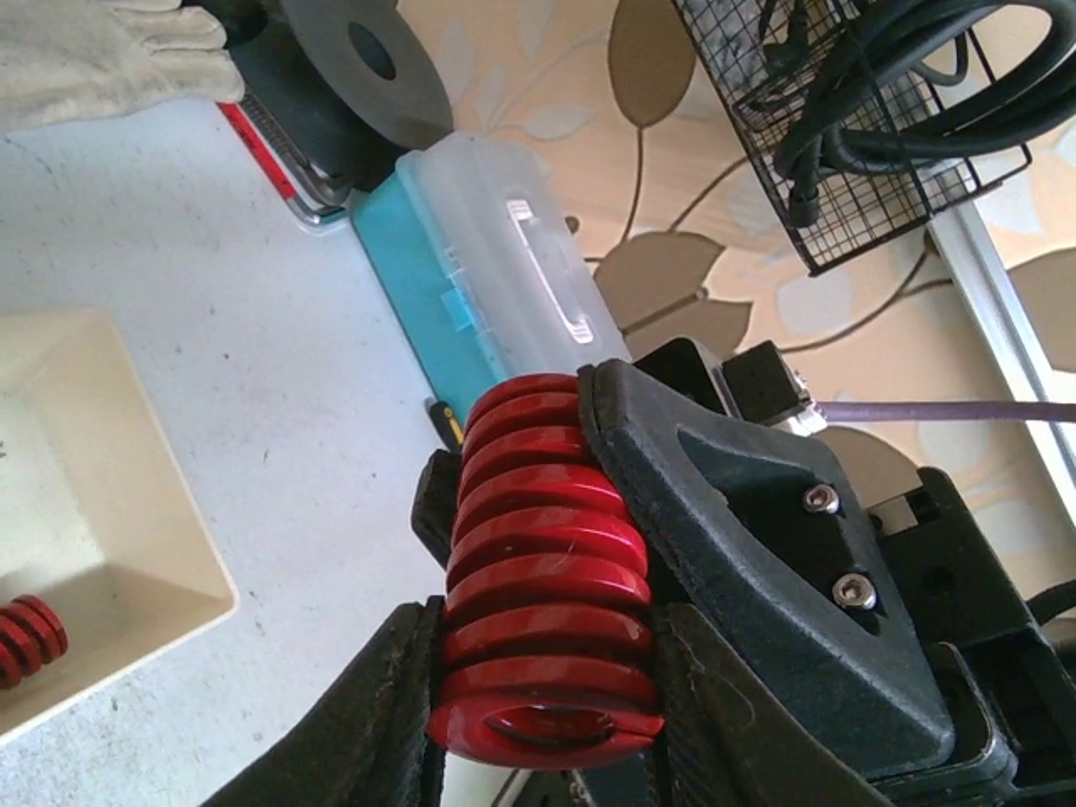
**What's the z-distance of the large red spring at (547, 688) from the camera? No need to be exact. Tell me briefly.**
Somewhere near 0.08 m.

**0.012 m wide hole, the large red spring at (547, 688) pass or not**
No

